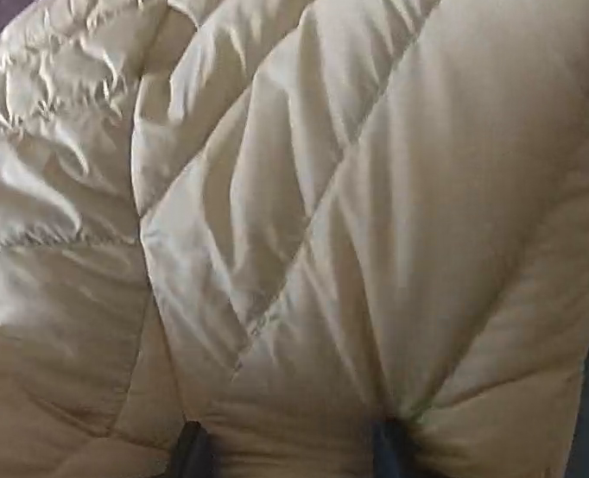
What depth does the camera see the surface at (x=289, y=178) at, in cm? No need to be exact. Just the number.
11

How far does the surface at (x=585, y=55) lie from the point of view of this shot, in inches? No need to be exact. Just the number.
4

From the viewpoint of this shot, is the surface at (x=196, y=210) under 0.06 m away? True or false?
False

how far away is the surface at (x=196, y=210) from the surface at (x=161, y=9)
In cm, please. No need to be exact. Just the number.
7

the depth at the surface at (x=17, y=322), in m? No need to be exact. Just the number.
0.12

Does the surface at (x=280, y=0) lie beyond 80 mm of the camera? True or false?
True

